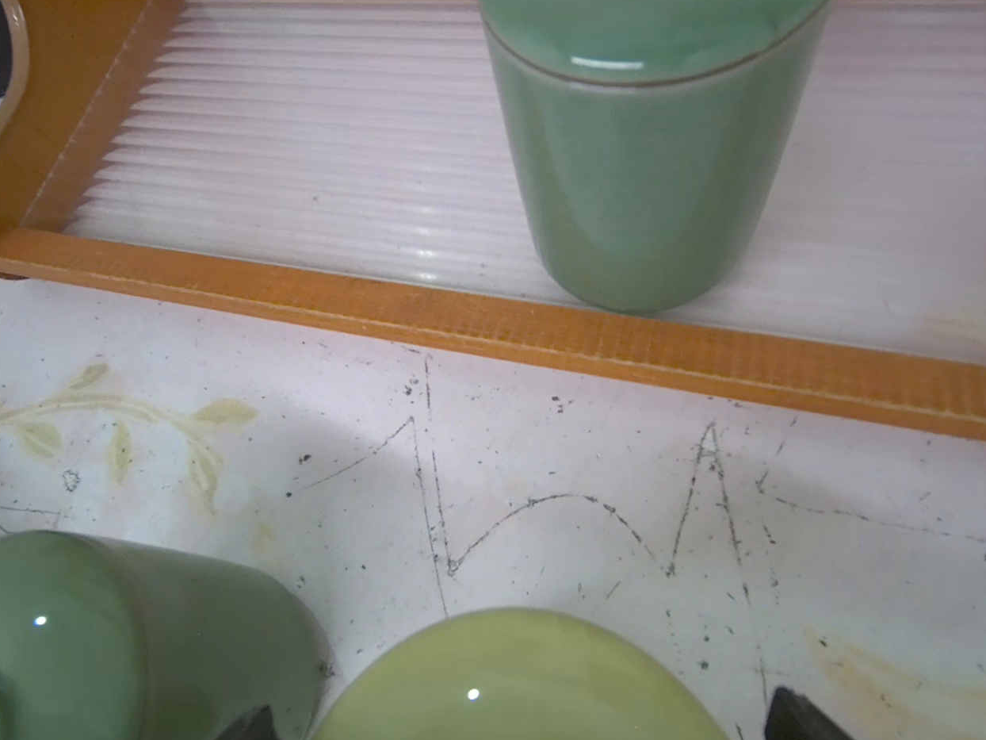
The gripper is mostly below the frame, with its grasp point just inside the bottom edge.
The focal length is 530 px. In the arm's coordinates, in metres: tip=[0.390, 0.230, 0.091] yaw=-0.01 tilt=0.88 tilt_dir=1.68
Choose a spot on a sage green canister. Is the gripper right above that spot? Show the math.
Sage green canister: at (651, 64)
Going straight down, the gripper lands at: (557, 708)
Gap right in the picture ≈ 0.030 m
Gap up in the picture ≈ 0.111 m
Picture right, in the arm's axes = (cos(yaw), sin(yaw)) = (cos(-0.01), sin(-0.01)) = (1.000, -0.010)
Picture up, in the arm's axes = (-sin(yaw), cos(yaw)) = (0.010, 1.000)
Move = gap right × picture right + gap up × picture up = 0.030 × (1.000, -0.010) + 0.111 × (0.010, 1.000) = (0.031, 0.111) m
Goal = tip + move = (0.390, 0.230) + (0.031, 0.111) = (0.421, 0.341) m
Distance to move = √(0.031² + 0.111²) = 0.115 m
Lined up (within 0.02 m)? 0.115 ≥ 0.02, so no
